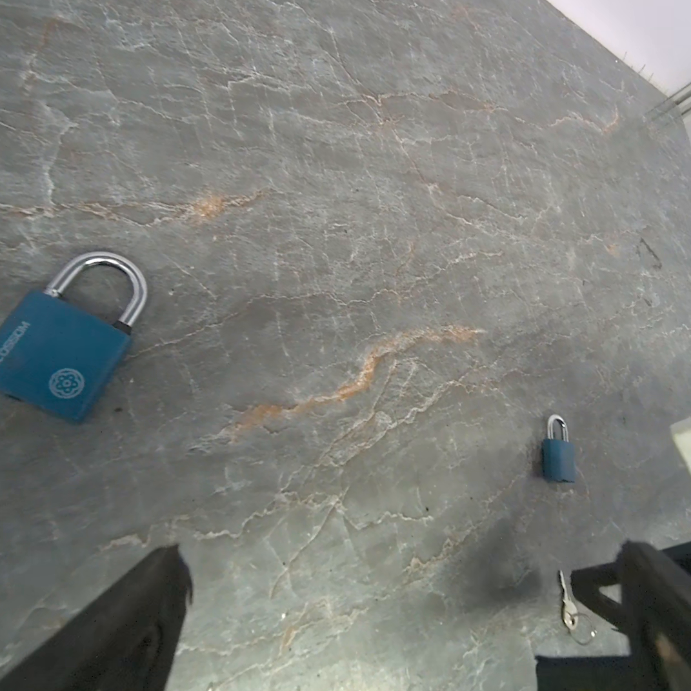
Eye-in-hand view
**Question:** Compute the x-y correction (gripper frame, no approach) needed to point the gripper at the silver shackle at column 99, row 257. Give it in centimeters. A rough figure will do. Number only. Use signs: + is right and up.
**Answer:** (-12, 3)

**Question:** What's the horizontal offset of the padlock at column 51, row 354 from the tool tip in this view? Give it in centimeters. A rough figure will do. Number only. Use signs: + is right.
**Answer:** -12

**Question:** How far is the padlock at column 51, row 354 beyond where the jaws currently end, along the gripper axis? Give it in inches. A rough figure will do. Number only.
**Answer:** 3

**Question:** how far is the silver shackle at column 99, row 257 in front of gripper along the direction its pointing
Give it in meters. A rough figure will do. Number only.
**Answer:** 0.11

